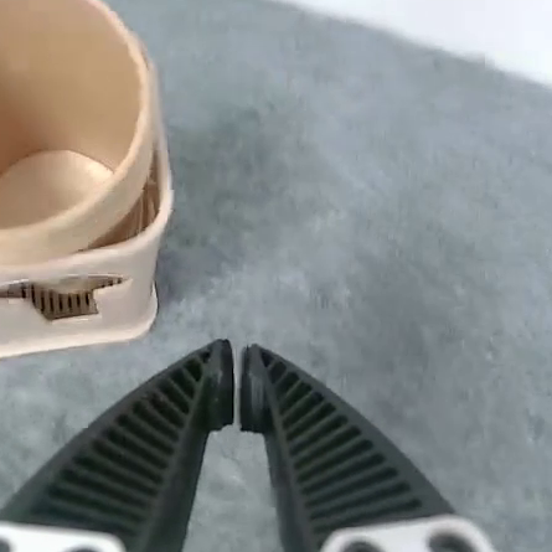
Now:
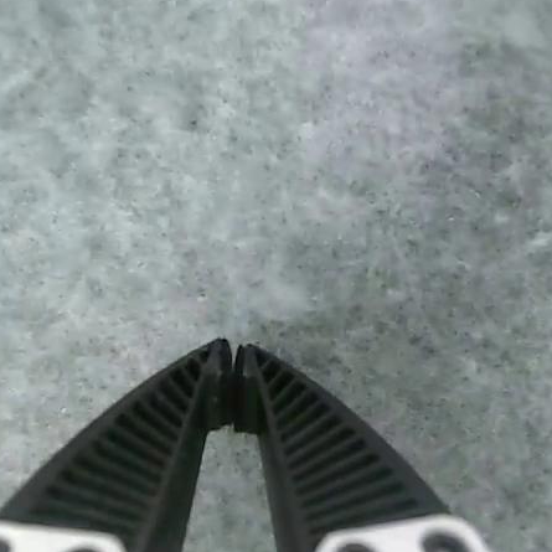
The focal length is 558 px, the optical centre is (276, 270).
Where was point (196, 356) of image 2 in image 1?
on the gripper
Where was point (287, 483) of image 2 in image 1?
on the gripper
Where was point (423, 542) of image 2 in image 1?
on the gripper
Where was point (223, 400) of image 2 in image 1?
on the gripper
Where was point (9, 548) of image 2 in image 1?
on the gripper
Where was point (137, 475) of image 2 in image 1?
on the gripper
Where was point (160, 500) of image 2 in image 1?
on the gripper
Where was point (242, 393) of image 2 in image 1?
on the gripper
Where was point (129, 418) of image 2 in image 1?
on the gripper
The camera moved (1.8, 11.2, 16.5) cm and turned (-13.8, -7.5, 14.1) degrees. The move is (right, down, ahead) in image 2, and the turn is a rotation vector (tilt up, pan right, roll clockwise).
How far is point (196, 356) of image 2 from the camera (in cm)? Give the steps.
In image 1: it moves with the camera, so can't triangulate
Depth ≈ 12.1 cm
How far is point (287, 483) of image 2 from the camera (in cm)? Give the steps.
In image 1: it moves with the camera, so can't triangulate
Depth ≈ 9.0 cm
